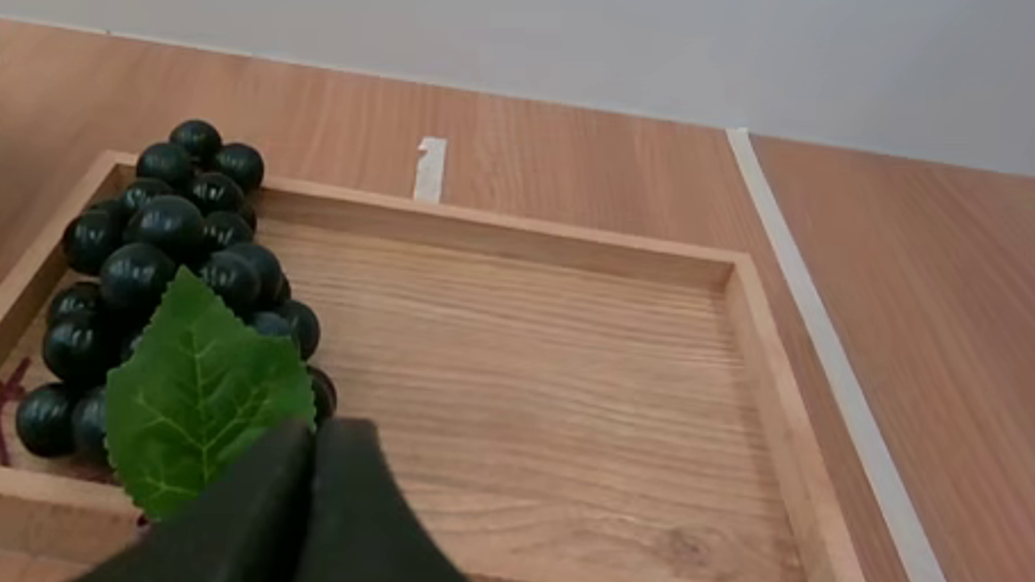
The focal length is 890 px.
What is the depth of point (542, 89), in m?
0.486
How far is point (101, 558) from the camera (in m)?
0.230
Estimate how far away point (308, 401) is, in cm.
23.1
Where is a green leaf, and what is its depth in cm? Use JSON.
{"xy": [203, 387], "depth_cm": 22.0}
